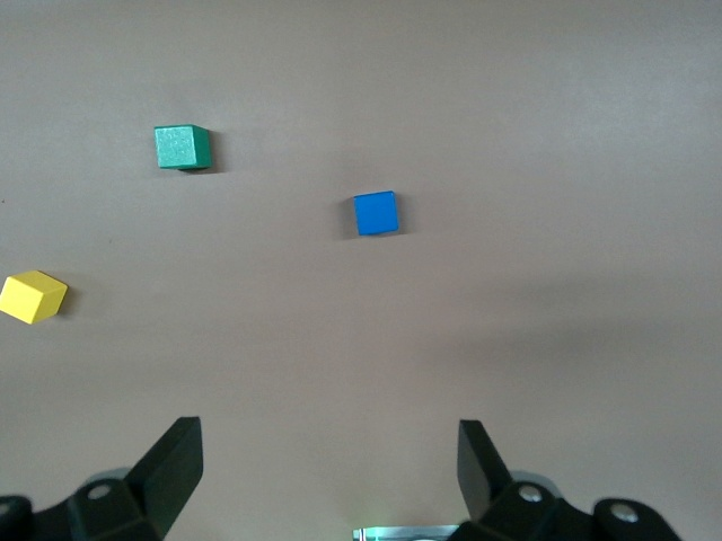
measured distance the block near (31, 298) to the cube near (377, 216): 46.3 cm
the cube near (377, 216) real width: 4.9 cm
